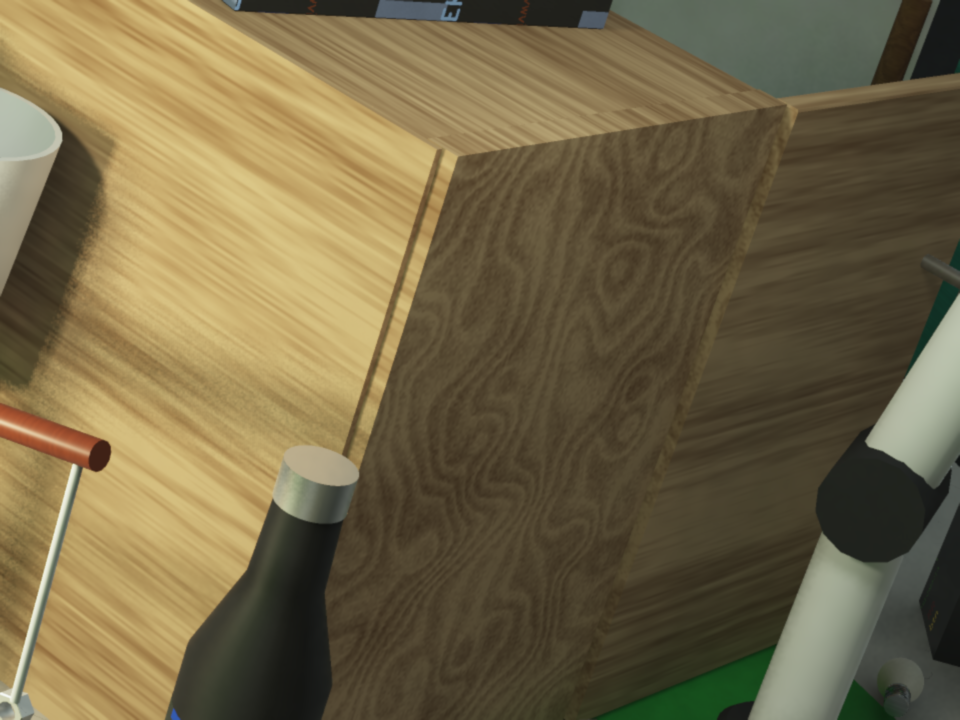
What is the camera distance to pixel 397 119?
44.51 inches

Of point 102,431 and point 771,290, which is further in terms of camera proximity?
point 771,290

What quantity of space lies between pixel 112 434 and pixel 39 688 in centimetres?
13.6

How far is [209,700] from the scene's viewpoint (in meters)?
1.113

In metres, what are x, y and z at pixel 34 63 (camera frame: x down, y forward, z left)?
(-0.129, 1.246, 0.194)

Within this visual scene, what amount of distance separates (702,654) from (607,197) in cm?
37.3

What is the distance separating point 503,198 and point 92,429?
230 mm

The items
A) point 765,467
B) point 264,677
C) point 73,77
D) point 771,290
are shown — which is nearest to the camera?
point 264,677

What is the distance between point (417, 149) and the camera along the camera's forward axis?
1119 millimetres

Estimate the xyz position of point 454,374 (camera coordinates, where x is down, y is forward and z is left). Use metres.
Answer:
(0.006, 1.190, 0.011)

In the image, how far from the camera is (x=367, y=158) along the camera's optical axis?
1.136 meters

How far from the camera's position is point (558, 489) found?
4.298 ft

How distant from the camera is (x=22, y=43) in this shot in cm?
124.9

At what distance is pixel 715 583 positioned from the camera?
4.842 feet

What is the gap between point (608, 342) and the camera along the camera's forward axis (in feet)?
4.193

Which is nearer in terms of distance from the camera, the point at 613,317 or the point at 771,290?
the point at 613,317

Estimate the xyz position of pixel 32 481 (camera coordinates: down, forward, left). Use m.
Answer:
(0.055, 1.289, 0.202)

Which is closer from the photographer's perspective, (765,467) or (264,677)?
(264,677)

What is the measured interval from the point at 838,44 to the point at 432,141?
1.713 meters

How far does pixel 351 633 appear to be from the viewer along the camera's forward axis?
48.43 inches

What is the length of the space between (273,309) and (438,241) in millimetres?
89

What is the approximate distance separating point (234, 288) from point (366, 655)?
0.177 metres

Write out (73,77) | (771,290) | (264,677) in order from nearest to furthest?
(264,677) → (73,77) → (771,290)
